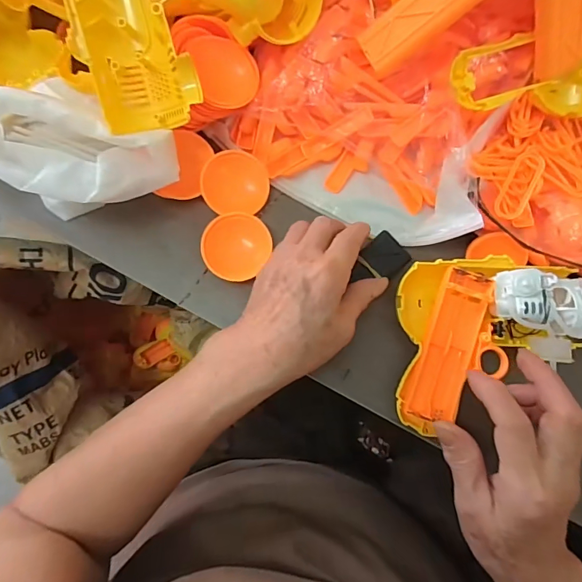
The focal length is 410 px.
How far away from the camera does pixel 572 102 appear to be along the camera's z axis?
30.4 cm

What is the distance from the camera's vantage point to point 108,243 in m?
0.34

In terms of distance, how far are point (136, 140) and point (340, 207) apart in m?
0.17

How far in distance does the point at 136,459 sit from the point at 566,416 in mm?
256

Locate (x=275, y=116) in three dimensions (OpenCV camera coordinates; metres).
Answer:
(-0.013, -0.146, 0.334)

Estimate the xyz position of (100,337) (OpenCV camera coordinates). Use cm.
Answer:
(-38.9, 9.4, 83.8)

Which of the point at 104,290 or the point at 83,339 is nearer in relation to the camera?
the point at 104,290

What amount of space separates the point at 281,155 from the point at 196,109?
0.254 feet

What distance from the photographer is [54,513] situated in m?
0.25

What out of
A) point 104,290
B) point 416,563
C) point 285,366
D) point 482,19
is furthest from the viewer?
point 104,290

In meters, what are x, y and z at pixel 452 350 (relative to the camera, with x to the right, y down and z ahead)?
(0.116, 0.042, 0.297)

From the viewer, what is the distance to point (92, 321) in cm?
84.0

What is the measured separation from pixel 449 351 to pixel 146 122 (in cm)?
27.9

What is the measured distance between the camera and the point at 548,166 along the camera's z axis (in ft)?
1.00

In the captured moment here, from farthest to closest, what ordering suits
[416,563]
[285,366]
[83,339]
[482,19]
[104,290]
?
[83,339], [104,290], [416,563], [482,19], [285,366]

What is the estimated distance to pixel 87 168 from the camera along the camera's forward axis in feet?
0.95

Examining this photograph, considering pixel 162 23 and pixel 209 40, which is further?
pixel 209 40

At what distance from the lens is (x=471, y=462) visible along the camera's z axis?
0.821 feet

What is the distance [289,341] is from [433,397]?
0.404ft

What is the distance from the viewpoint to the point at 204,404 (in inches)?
10.03

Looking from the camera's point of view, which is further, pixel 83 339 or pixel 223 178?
pixel 83 339

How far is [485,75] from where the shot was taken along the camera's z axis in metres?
0.31

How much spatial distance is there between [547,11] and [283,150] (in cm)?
20.3
